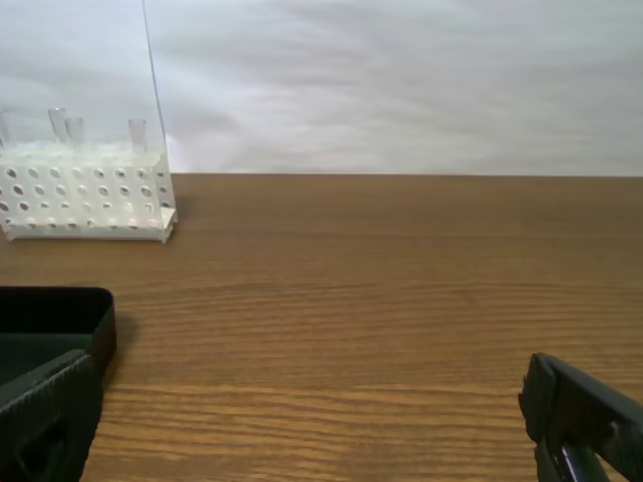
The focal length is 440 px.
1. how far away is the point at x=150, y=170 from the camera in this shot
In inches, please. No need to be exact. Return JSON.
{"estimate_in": 17}
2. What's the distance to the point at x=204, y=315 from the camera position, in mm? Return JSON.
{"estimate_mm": 377}
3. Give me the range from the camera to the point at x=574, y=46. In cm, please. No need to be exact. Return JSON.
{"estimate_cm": 56}
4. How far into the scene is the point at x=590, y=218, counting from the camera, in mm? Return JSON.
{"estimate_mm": 541}
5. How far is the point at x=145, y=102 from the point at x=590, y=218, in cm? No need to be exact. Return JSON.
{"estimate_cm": 59}
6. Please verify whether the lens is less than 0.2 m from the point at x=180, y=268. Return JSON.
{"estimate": false}
